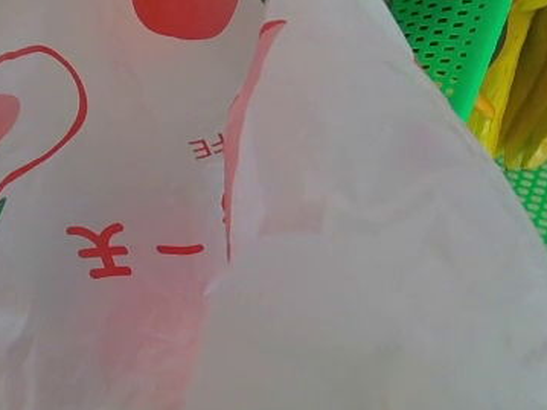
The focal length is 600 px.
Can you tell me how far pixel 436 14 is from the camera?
334 mm

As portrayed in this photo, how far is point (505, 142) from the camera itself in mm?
459

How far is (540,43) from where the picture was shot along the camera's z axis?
1.571 feet

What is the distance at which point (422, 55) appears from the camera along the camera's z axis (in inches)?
13.00

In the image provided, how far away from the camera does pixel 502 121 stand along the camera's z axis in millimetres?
460

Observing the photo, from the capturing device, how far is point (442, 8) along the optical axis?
0.332 m

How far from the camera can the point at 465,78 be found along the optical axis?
0.963 feet

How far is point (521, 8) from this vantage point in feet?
1.458

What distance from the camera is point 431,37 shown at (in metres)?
0.328
